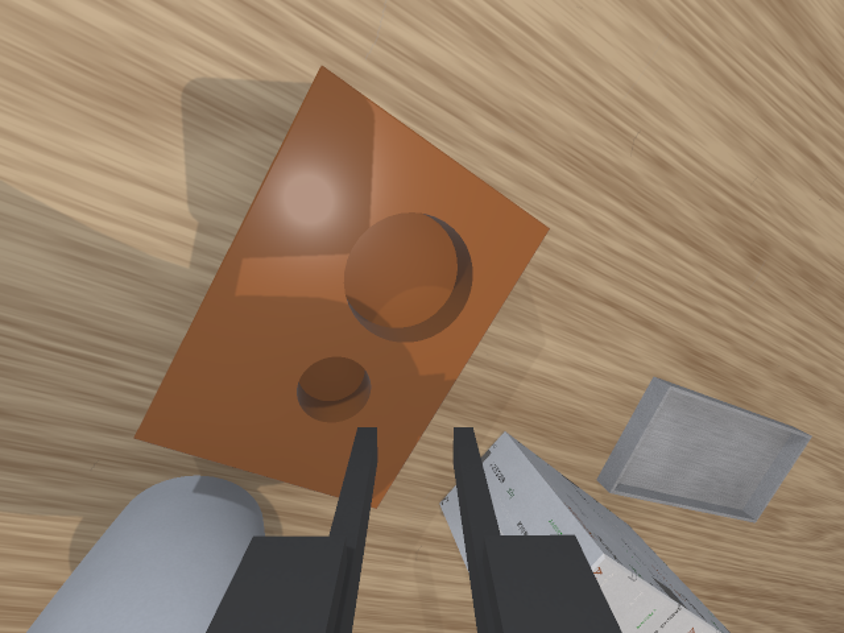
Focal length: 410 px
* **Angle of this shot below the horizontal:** 66°
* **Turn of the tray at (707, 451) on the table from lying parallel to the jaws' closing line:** 23°
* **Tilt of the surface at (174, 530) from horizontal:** 82°
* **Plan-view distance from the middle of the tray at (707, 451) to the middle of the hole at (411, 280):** 20 cm
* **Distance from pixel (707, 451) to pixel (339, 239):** 23 cm
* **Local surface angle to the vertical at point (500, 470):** 0°
